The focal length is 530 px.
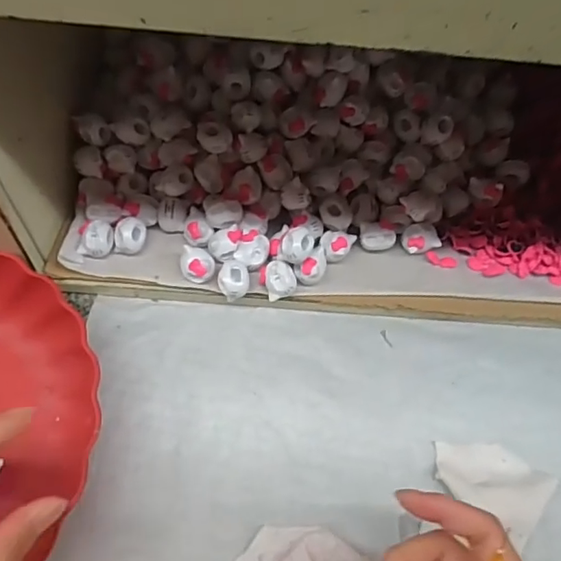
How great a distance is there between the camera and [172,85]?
1.244 feet

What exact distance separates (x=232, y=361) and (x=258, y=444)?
0.056 metres

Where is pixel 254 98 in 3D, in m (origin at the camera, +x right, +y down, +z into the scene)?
(-0.019, -0.133, 0.389)

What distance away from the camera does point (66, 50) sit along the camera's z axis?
0.358 m

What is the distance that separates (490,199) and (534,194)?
0.047 m

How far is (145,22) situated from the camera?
0.633 ft

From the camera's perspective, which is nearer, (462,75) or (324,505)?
(324,505)

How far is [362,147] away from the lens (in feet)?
1.329

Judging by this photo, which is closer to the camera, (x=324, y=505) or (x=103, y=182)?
(x=324, y=505)

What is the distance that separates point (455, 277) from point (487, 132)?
127mm

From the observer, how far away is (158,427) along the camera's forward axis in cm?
32.9

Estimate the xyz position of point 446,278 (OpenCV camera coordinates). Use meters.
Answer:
(0.121, -0.001, 0.390)

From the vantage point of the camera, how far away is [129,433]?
32.8 centimetres

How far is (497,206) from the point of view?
1.343 feet

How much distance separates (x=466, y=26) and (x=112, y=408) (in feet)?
0.931

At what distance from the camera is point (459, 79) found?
1.417 feet

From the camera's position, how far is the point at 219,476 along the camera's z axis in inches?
12.42

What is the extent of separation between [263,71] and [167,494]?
0.290m

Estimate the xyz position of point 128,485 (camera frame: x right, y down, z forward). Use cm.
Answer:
(-8.9, 12.0, 31.1)

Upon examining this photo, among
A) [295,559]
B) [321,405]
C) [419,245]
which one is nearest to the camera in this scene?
[295,559]

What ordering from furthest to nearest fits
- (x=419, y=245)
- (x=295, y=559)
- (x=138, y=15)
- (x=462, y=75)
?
1. (x=462, y=75)
2. (x=419, y=245)
3. (x=295, y=559)
4. (x=138, y=15)

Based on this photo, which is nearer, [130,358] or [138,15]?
[138,15]

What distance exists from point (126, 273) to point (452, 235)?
0.787 ft
